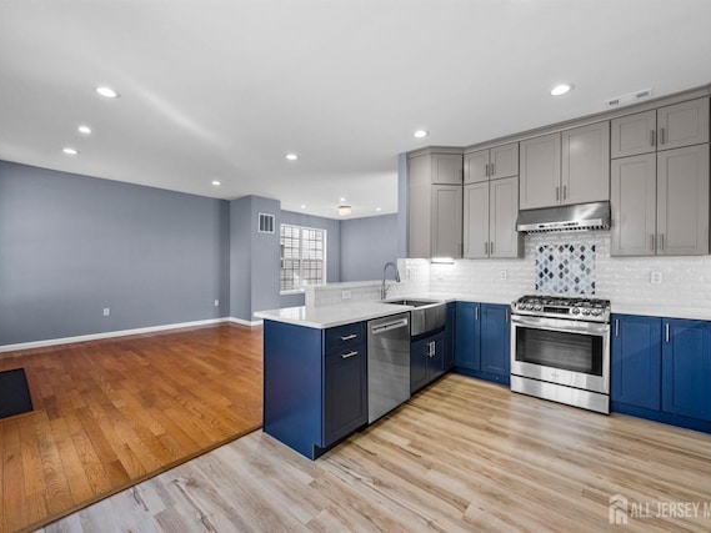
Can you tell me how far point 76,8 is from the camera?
5.71 ft

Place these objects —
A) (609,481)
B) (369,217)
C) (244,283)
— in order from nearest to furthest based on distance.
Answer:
(609,481), (244,283), (369,217)

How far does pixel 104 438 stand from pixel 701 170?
16.8ft

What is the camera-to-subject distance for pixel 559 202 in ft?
11.1

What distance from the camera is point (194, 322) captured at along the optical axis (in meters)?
6.44

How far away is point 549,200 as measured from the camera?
345 centimetres

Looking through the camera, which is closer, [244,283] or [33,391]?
[33,391]

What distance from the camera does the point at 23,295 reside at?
4.45 meters

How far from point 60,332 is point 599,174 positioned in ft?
24.0

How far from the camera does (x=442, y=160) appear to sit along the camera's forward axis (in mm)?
3928

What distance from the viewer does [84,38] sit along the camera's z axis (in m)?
1.97

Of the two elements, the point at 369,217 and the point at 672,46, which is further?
the point at 369,217

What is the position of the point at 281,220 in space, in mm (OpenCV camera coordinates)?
(-1909, -1180, 8231)

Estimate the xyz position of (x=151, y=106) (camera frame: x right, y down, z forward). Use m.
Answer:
(-1.83, -1.43, 2.83)

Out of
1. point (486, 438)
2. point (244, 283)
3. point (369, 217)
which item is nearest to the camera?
point (486, 438)

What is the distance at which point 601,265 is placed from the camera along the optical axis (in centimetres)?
342

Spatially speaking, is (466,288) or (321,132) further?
(466,288)

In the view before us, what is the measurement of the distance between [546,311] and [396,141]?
2362 mm

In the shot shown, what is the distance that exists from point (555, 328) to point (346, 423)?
2.11 metres

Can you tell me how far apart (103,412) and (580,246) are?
485 centimetres

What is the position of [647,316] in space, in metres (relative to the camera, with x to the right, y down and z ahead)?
(2.37, 0.41, 2.77)

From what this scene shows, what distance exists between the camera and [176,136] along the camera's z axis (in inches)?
138

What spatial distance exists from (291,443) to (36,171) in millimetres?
5523
